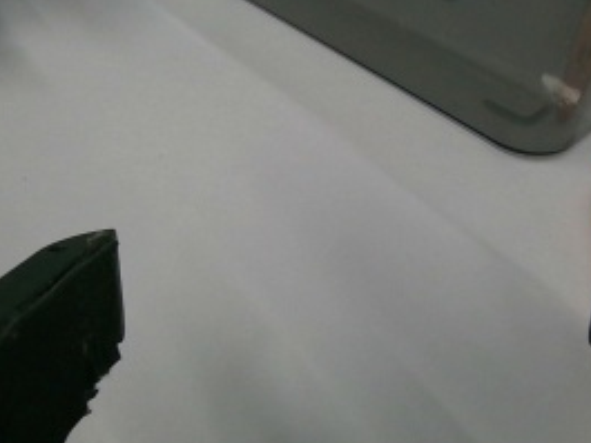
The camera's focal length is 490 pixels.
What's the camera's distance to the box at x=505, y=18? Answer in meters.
0.247 m
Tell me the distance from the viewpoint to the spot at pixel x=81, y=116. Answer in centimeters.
22.7 cm
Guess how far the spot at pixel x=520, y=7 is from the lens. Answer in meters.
0.254 m
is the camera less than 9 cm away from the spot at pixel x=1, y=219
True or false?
False
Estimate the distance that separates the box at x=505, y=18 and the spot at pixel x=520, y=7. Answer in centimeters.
1.6 cm
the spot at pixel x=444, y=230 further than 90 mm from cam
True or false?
True
